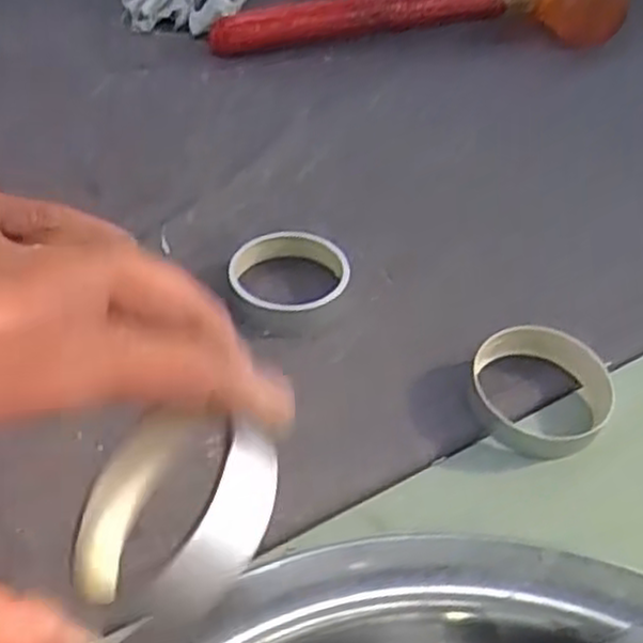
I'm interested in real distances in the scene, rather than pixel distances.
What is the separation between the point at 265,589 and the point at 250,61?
438 millimetres

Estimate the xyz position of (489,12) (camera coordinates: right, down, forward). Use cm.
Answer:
(12.1, -22.3, 62.8)

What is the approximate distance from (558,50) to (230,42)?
0.232 meters

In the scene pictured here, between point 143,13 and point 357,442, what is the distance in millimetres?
415

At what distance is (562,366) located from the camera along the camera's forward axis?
42.1 centimetres

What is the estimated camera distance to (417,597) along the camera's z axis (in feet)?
0.921

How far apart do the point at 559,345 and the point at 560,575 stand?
0.163 m

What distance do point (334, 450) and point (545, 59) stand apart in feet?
1.189

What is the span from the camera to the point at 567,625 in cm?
27.8

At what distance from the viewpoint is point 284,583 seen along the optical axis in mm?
277

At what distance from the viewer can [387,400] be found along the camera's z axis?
40.3cm

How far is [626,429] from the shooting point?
40.4cm

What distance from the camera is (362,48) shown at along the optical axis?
623 millimetres

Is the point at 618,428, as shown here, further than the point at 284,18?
No

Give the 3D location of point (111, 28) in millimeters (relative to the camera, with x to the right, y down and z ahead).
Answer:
(-164, -229, 659)

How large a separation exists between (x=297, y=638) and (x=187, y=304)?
12.3cm

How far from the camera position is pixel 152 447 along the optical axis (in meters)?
0.263

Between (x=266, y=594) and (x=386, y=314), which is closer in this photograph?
(x=266, y=594)

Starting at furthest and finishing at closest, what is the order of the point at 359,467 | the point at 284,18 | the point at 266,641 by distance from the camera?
the point at 284,18, the point at 359,467, the point at 266,641

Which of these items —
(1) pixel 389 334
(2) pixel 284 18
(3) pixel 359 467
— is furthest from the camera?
(2) pixel 284 18

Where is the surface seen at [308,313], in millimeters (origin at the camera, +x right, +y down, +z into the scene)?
(-7, -4, 435)

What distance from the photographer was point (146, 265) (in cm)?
22.4

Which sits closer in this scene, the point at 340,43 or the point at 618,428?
the point at 618,428
